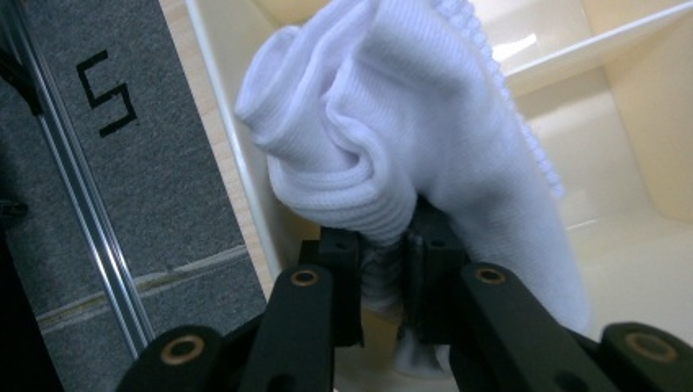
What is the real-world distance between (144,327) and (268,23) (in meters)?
0.961

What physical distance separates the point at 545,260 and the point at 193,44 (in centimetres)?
16.6

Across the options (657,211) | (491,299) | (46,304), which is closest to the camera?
(491,299)

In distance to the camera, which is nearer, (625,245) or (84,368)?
(625,245)

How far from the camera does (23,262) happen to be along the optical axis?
0.945 meters

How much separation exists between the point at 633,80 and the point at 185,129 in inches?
34.46

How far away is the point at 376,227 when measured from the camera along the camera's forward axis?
86 mm

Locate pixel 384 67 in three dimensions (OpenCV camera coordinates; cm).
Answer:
(0.8, -2.7, 7.5)

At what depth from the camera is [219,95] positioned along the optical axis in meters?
0.082

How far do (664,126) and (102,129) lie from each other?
1.060 m

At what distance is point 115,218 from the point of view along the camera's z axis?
2.919ft

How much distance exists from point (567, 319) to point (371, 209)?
2.11 inches

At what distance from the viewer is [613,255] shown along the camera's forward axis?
13.5cm

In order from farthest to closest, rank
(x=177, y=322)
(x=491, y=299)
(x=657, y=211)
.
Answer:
(x=177, y=322), (x=657, y=211), (x=491, y=299)

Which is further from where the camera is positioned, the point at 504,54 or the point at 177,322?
the point at 177,322

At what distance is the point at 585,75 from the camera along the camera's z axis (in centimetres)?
13.5

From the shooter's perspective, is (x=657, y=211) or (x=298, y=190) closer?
(x=298, y=190)

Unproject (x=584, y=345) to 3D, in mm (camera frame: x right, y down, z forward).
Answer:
(42, 26, 62)

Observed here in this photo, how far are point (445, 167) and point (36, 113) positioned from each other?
3.843 feet

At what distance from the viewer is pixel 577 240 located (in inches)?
5.37

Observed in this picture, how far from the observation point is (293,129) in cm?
7.5

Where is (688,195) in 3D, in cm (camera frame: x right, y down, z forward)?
(11.2, 0.0, 11.5)

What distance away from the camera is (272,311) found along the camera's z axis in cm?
6.3
